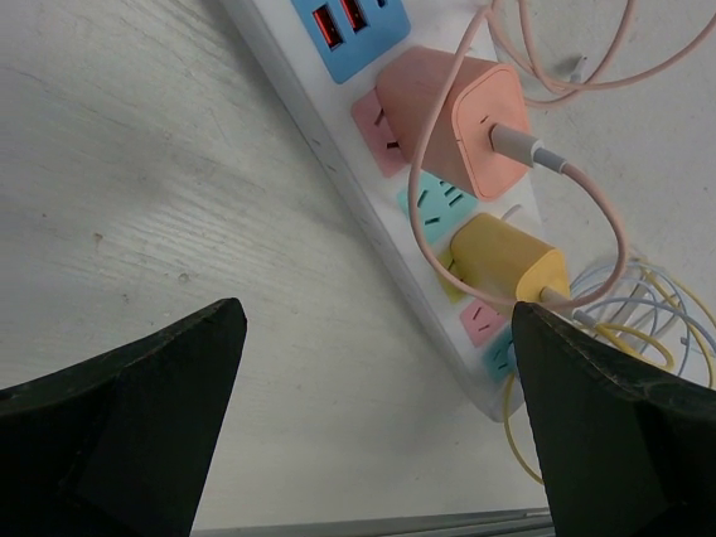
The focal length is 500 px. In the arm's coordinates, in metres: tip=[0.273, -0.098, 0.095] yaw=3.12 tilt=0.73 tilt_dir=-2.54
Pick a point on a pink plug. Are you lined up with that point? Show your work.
Pink plug: pixel (460, 126)
Going straight down, the gripper lands at: (271, 226)
Gap right in the picture ≈ 0.036 m
Gap up in the picture ≈ 0.050 m
Picture right, in the arm's axes = (cos(yaw), sin(yaw)) = (cos(3.12), sin(3.12)) = (-1.000, 0.022)
Picture up, in the arm's axes = (-sin(yaw), cos(yaw)) = (-0.022, -1.000)
Move = gap right · picture right + gap up · picture up = 0.036 · (-1.000, 0.022) + 0.050 · (-0.022, -1.000) = (-0.037, -0.049) m
Target = tip + move = (0.273, -0.098) + (-0.037, -0.049) = (0.236, -0.147) m
Length of the move = √((-0.037)² + (-0.049)²) = 0.061 m
Lined up (within 0.02 m)? 0.061 ≥ 0.02, so no
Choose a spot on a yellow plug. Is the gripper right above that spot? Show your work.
Yellow plug: pixel (503, 265)
Going straight down, the gripper lands at: (271, 226)
Gap right in the picture ≈ 0.072 m
Gap up in the picture ≈ -0.013 m
Picture right, in the arm's axes = (cos(yaw), sin(yaw)) = (cos(3.12), sin(3.12)) = (-1.000, 0.022)
Picture up, in the arm's axes = (-sin(yaw), cos(yaw)) = (-0.022, -1.000)
Move = gap right · picture right + gap up · picture up = 0.072 · (-1.000, 0.022) + (-0.013) · (-0.022, -1.000) = (-0.072, 0.015) m
Target = tip + move = (0.273, -0.098) + (-0.072, 0.015) = (0.201, -0.083) m
Length of the move = √((-0.072)² + 0.015²) = 0.074 m
Lined up (within 0.02 m)? 0.074 ≥ 0.02, so no
